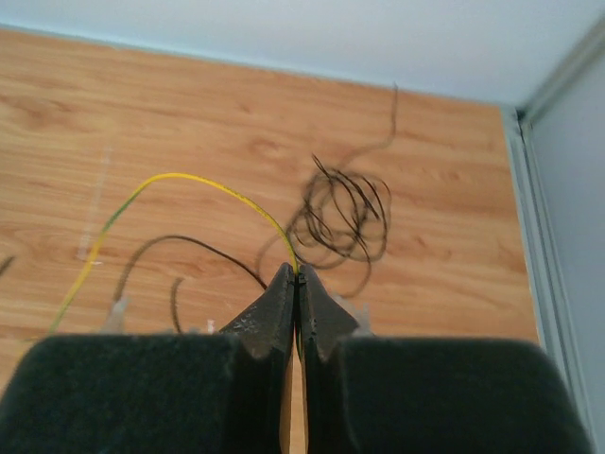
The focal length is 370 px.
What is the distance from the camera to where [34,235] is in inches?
16.87

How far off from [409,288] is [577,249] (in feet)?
0.80

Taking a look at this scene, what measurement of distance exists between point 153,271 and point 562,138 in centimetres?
60.4

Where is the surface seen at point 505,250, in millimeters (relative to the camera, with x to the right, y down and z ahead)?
(267, 33, 475)

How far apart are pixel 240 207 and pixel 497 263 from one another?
0.34 metres

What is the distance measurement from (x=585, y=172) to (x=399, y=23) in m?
0.33

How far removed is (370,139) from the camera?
1.766ft

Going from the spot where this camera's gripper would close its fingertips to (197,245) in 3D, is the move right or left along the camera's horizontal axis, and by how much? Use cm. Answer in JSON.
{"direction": "left", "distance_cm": 11.7}

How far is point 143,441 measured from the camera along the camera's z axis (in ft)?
0.10

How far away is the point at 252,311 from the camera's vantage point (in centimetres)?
9.5

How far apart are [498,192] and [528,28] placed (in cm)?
23.0

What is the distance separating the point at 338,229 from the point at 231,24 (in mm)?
355

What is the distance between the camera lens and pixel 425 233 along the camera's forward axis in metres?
0.48

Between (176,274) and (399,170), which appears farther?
(399,170)

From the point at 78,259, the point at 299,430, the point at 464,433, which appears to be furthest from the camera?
the point at 78,259

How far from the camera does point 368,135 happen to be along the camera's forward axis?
541 mm

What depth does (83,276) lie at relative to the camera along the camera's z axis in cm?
41.2

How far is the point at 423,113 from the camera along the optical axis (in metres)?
0.57

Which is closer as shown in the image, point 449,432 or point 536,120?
point 449,432

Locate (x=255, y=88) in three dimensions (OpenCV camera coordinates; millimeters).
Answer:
(-68, -209, 563)

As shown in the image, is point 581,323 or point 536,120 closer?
point 581,323

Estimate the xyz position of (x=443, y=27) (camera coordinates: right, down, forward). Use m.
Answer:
(0.205, -0.280, 0.518)

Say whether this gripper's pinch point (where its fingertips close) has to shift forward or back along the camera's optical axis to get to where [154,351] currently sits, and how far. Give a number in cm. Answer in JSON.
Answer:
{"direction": "back", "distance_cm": 11.5}

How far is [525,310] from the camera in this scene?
44.1 cm

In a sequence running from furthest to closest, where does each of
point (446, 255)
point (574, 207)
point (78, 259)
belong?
point (574, 207)
point (446, 255)
point (78, 259)

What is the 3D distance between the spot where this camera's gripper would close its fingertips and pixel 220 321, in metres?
0.28

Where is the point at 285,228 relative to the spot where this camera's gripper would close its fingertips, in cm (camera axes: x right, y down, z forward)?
(-1.1, -1.5, 31.3)
